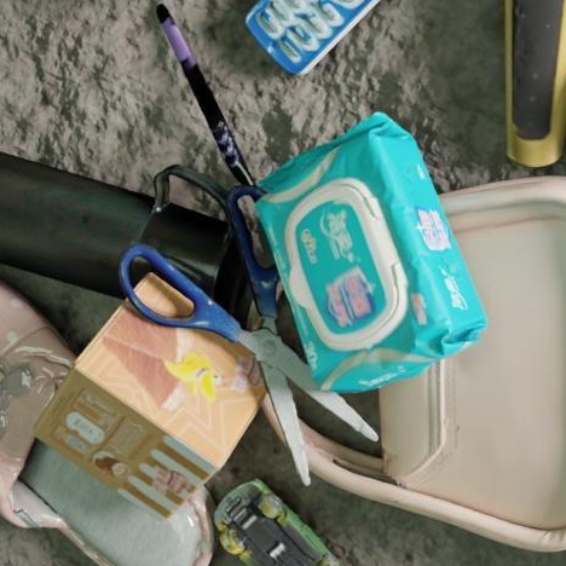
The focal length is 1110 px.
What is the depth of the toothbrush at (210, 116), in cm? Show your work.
Edge pixels: (161, 3), (270, 262)
Actual size parallel to the image plane ≈ 16.5 cm
Size in pixels = √((270 - 161)² + (262 - 3)²) = 281 px
Distance from the camera = focal length · actual size / size in pixels = 1110 · 16.5 / 281 = 65.2 cm
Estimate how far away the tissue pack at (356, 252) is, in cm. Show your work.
Edge pixels: (321, 144), (413, 376)
Actual size parallel to the image plane ≈ 13.0 cm
Size in pixels = √((413 - 321)² + (376 - 144)²) = 250 px
Distance from the camera = focal length · actual size / size in pixels = 1110 · 13.0 / 250 = 57.7 cm
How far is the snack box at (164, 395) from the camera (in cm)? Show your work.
Edge pixels: (188, 298), (75, 464)
Actual size parallel to the image plane ≈ 11.4 cm
Size in pixels = √((188 - 75)² + (464 - 298)²) = 201 px
Distance from the camera = focal length · actual size / size in pixels = 1110 · 11.4 / 201 = 63.0 cm
